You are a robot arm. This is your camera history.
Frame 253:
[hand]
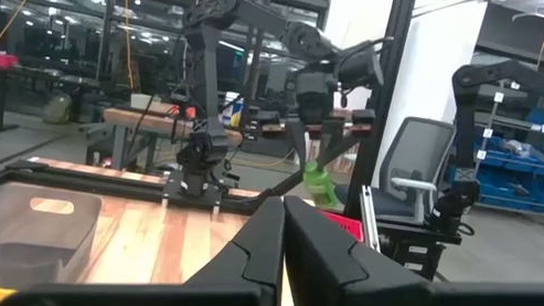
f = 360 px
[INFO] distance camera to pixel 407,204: 2.29 m
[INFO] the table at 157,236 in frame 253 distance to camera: 0.59 m
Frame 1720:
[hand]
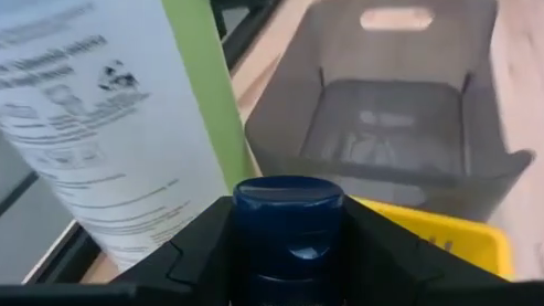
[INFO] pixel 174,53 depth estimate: 0.13 m
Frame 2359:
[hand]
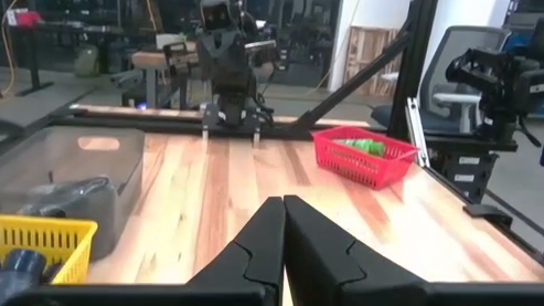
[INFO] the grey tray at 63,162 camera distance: 0.49 m
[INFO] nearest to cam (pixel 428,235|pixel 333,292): Pixel 333,292
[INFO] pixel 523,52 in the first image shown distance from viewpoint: 4.87 m
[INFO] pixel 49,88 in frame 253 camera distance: 4.09 m
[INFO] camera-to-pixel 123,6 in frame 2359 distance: 3.95 m
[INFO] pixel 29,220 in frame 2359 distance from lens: 0.31 m
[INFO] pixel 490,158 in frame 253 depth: 4.49 m
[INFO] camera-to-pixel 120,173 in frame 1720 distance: 0.14 m
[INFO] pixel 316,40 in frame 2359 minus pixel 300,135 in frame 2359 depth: 3.52 m
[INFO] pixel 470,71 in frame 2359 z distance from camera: 0.86 m
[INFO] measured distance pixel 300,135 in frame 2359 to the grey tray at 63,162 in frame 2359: 0.46 m
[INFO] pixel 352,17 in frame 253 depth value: 4.16 m
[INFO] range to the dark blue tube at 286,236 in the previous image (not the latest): 0.08 m
